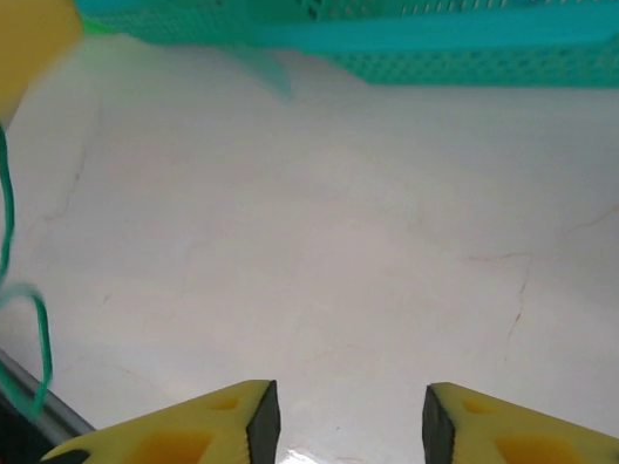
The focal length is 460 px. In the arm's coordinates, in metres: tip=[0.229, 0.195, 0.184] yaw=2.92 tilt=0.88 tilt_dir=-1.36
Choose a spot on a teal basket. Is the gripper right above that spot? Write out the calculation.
Teal basket: at (419, 21)
Going straight down, the gripper lands at: (498, 392)
Offset right in the picture ≈ -0.002 m
Offset up in the picture ≈ 0.153 m
Picture right, in the arm's axes = (cos(yaw), sin(yaw)) = (cos(2.92), sin(2.92)) = (-0.976, 0.220)
Picture up, in the arm's axes = (-sin(yaw), cos(yaw)) = (-0.220, -0.976)
Move = offset right · picture right + offset up · picture up = -0.002 · (-0.976, 0.220) + 0.153 · (-0.220, -0.976) = (-0.032, -0.150) m
Goal = tip + move = (0.229, 0.195) + (-0.032, -0.150) = (0.197, 0.045) m
Distance to move = √((-0.032)² + (-0.150)²) = 0.153 m
Lined up (within 0.02 m)? 0.153 ≥ 0.02, so no
